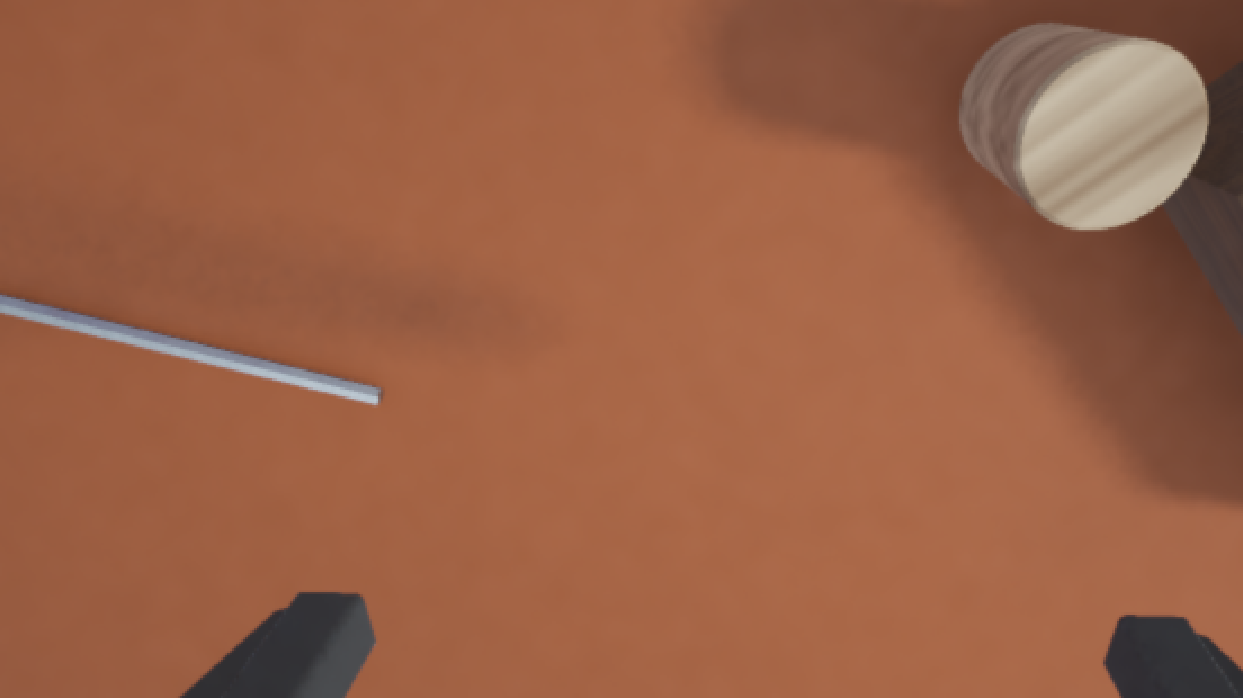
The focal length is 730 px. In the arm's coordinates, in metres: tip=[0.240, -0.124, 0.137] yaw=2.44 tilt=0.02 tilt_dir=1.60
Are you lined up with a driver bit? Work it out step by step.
Driver bit: at (181, 347)
Going straight down, the gripper lands at: (739, 382)
Gap right in the image ≈ -0.100 m
Gap up in the image ≈ 0.006 m
Image right, in the arm's axes = (cos(yaw), sin(yaw)) = (cos(2.44), sin(2.44)) = (-0.764, 0.645)
Image up, in the arm's axes = (-sin(yaw), cos(yaw)) = (-0.645, -0.764)
Move = gap right × image right + gap up × image up = -0.100 × (-0.764, 0.645) + 0.006 × (-0.645, -0.764) = (0.073, -0.069) m
Target = tip + move = (0.240, -0.124) + (0.073, -0.069) = (0.313, -0.193) m
Distance to move = √(0.073² + (-0.069)²) = 0.100 m
Lined up (within 0.02 m)? 0.100 ≥ 0.02, so no
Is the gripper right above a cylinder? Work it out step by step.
Cylinder: at (1084, 122)
Going straight down, the gripper lands at: (739, 382)
Gap right in the image ≈ 0.039 m
Gap up in the image ≈ 0.051 m
Image right, in the arm's axes = (cos(yaw), sin(yaw)) = (cos(2.44), sin(2.44)) = (-0.764, 0.645)
Image up, in the arm's axes = (-sin(yaw), cos(yaw)) = (-0.645, -0.764)
Move = gap right × image right + gap up × image up = 0.039 × (-0.764, 0.645) + 0.051 × (-0.645, -0.764) = (-0.063, -0.014) m
Target = tip + move = (0.240, -0.124) + (-0.063, -0.014) = (0.177, -0.138) m
Distance to move = √((-0.063)² + (-0.014)²) = 0.065 m
Lined up (within 0.02 m)? 0.065 ≥ 0.02, so no
